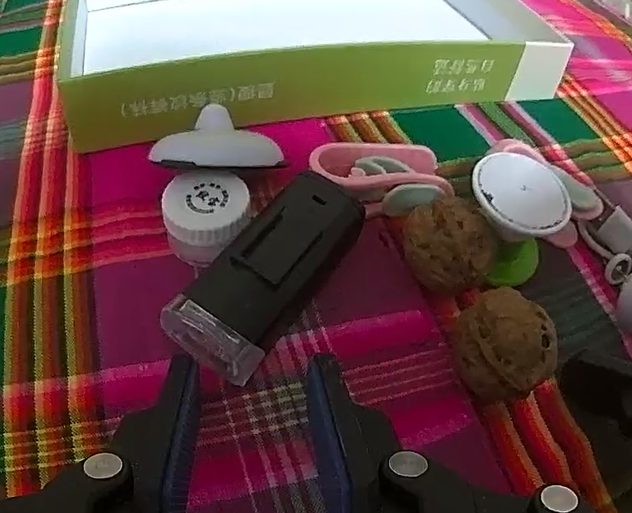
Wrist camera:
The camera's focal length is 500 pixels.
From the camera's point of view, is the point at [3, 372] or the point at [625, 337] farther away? The farther one is the point at [625, 337].
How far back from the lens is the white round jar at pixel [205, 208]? 5.7 inches from the camera.
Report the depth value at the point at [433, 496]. Its depth is about 2.9 inches.
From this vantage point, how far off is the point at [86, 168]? Depth: 6.9 inches.
